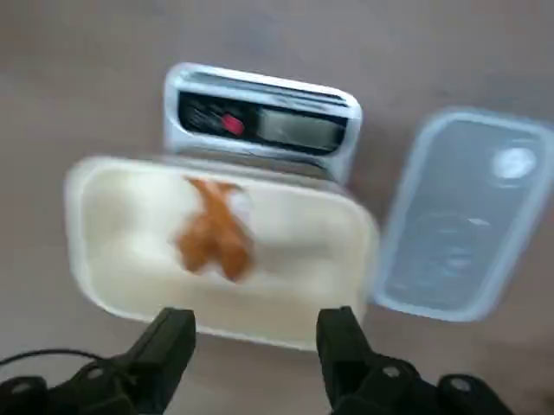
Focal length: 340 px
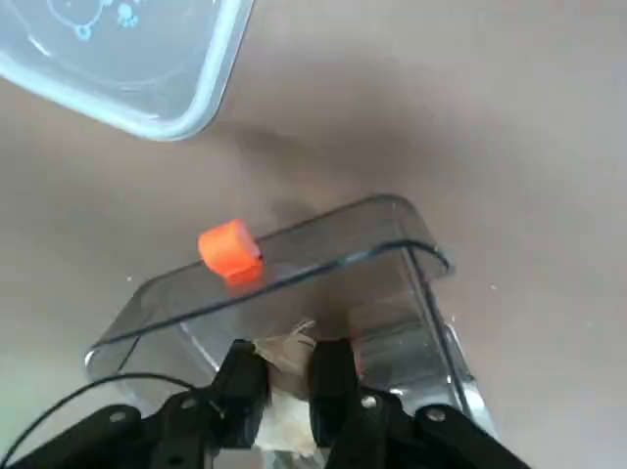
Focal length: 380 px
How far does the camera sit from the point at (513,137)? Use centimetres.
18.1

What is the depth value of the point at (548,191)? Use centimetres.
19.5

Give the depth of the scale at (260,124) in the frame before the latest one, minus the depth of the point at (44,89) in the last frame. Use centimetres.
9.0

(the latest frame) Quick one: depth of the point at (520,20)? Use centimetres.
15.7

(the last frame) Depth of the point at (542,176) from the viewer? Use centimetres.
19.1

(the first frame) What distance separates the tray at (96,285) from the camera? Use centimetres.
24.2

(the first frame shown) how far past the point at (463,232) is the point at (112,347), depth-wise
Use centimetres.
8.8

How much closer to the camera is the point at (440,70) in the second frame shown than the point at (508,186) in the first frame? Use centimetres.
10.9

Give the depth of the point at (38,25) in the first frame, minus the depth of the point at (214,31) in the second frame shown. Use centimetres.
10.6

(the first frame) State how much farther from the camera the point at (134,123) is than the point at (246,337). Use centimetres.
4.8

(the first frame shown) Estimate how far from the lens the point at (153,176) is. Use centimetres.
26.7

